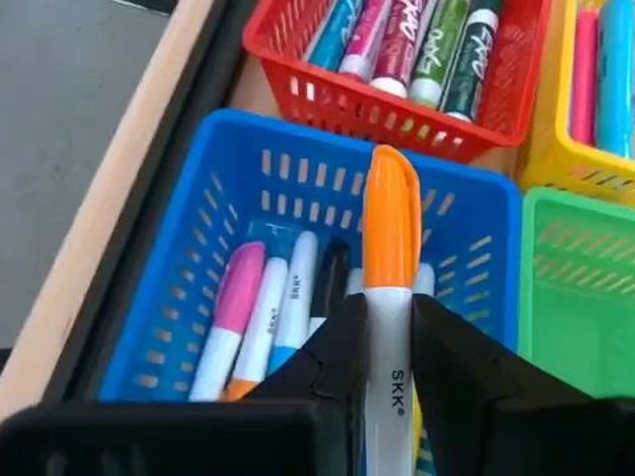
Depth to the surface at (457, 299), please.
=> approx. 0.161 m
When you look at this picture and think about how far things are from the camera, which would you say is nearer, the orange cap located at (392, 217) or the surface at (28, 179)?
=> the orange cap located at (392, 217)
Can you tell how far the surface at (21, 398) is from the camera?
=> approx. 0.164 m
